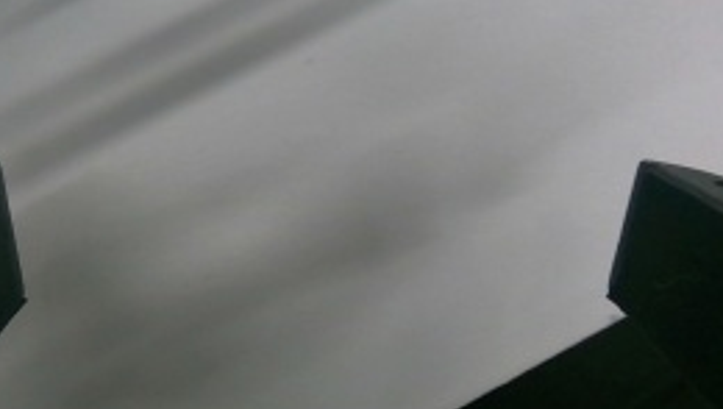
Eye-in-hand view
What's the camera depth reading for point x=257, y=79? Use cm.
10.8 centimetres
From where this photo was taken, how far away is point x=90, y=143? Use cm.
10.2 centimetres
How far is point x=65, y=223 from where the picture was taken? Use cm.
10.3 centimetres
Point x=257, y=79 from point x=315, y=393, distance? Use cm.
6.6 centimetres
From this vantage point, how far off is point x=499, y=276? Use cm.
13.4 centimetres
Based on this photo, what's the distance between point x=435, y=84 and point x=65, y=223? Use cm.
7.4 centimetres
